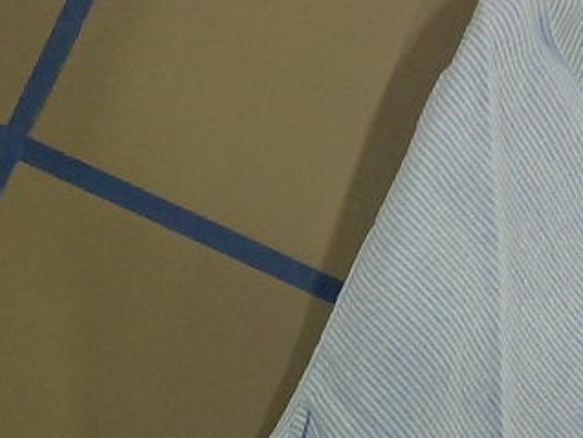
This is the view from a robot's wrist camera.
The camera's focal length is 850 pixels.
How much distance separates the camera from the point at (x=226, y=272)? Roughly is fine.
=> about 339 mm
For this image, determine the depth of the point at (x=508, y=167). Roughly is fine.
=> about 342 mm
What's the depth of the point at (x=136, y=176) in this frame? Roughly is fine.
=> about 338 mm
